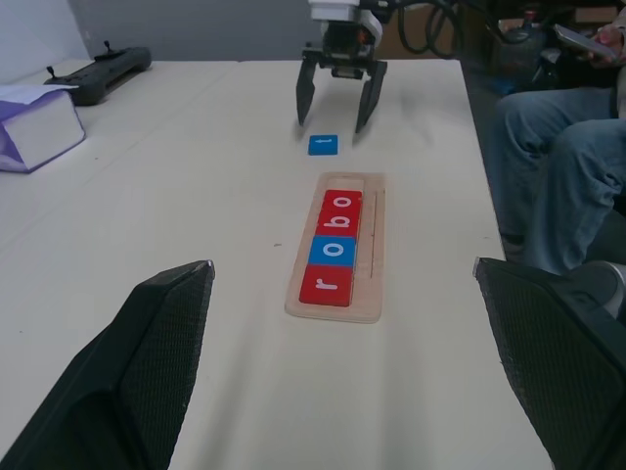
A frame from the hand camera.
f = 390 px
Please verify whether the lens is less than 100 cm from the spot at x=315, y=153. Yes.
